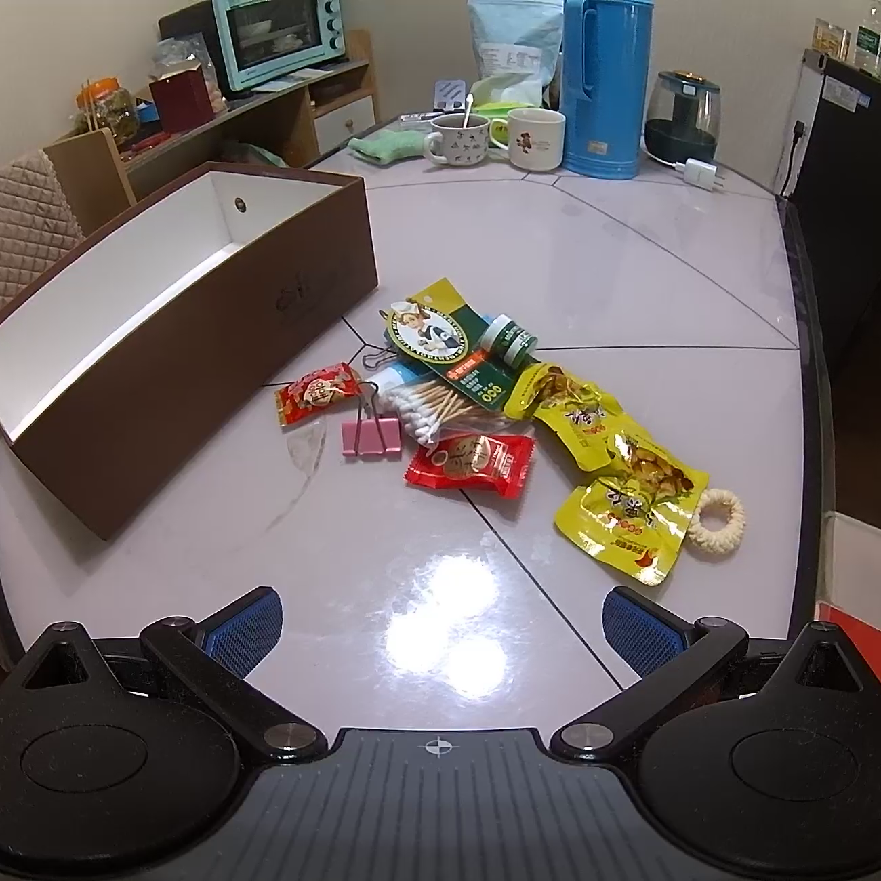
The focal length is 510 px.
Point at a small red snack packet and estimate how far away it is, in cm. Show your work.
Pixel: (467, 460)
Opposite edges: (415, 454), (527, 468)
Size in pixels = sqrt((527 - 415)^2 + (468 - 454)^2) = 113 px
Actual size: about 7.9 cm
Distance from the camera = focal length * actual size / size in pixels = 510 * 7.9 / 113 = 35.7 cm
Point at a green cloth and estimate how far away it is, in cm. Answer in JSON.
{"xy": [388, 145], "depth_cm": 65.7}
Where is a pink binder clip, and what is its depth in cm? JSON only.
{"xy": [377, 436], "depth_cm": 35.1}
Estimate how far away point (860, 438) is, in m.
1.243
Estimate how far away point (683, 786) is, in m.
0.045
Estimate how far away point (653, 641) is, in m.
0.101
